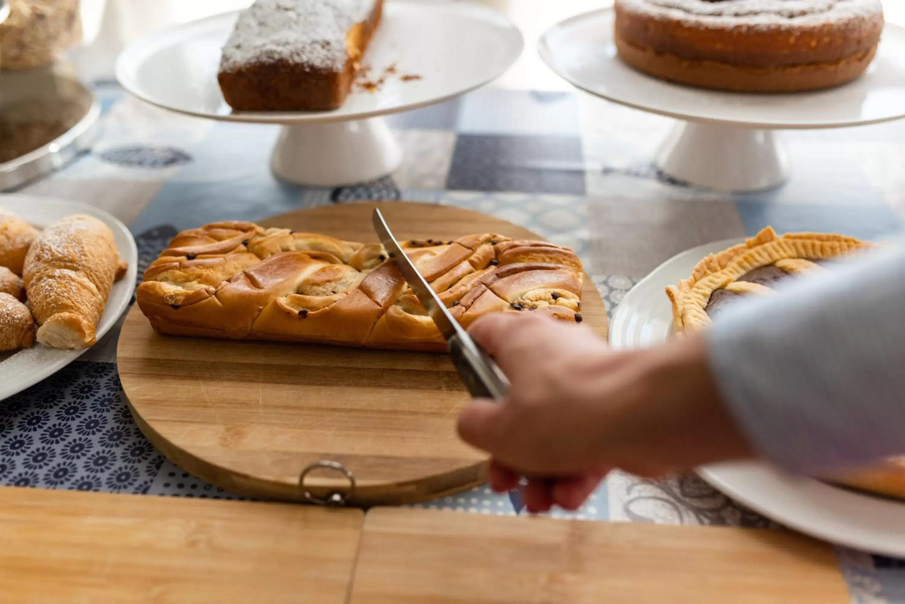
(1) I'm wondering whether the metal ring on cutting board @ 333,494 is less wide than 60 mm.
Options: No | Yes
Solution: Yes
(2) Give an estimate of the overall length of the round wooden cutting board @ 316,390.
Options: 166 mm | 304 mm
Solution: 304 mm
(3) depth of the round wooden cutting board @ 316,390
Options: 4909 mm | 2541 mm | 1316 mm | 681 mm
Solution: 681 mm
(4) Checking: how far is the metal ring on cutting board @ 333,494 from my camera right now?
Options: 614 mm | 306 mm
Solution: 614 mm
